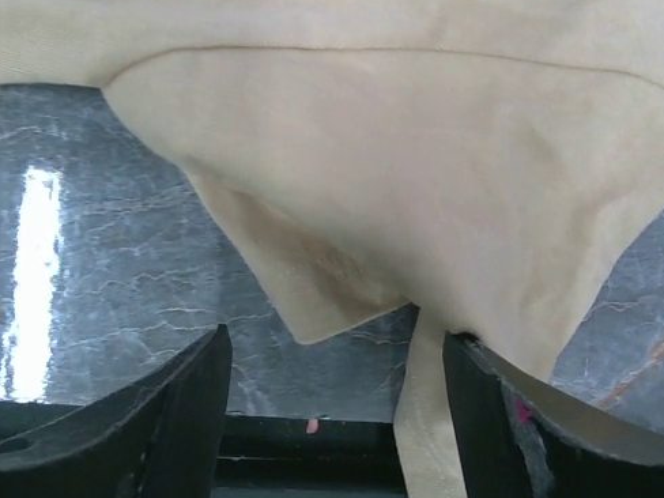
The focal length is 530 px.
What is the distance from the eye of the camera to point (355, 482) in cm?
17.9

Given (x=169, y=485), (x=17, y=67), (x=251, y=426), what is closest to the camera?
(x=169, y=485)

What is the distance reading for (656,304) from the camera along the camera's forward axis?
0.199m

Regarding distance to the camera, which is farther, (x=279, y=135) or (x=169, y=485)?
(x=279, y=135)

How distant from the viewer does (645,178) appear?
18.6 cm

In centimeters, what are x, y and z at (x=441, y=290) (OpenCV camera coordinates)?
(3.3, 1.3, 16.1)

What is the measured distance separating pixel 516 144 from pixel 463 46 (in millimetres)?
37

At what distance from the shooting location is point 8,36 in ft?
0.495

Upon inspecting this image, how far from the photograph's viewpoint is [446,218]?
165mm

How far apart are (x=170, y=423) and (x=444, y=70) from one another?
137 mm

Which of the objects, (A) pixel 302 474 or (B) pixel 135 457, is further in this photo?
(A) pixel 302 474

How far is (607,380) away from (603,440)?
141 millimetres

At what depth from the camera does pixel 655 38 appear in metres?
0.185

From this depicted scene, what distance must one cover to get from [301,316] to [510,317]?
0.230ft

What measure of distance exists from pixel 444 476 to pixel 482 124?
0.388ft

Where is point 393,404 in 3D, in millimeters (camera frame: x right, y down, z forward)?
(21, 54, 180)

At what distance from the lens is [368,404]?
0.179 m

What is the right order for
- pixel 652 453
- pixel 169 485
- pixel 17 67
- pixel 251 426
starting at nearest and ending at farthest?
pixel 652 453 → pixel 169 485 → pixel 17 67 → pixel 251 426

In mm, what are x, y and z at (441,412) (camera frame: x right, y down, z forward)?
(36, 54, 172)

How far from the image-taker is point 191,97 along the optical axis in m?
0.151

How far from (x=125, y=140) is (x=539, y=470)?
14.1 cm

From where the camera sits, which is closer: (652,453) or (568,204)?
(652,453)

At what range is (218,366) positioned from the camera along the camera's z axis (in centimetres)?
13.5
